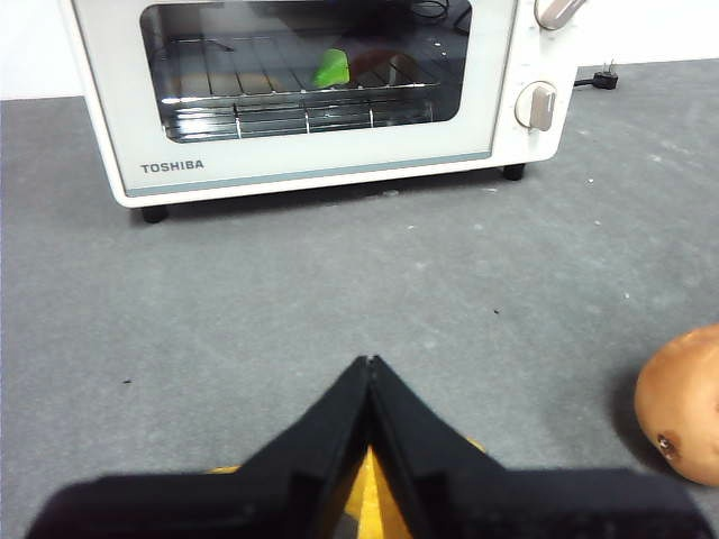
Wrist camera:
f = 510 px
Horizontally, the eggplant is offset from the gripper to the left.
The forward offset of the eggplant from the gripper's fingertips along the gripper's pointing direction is 11 inches.
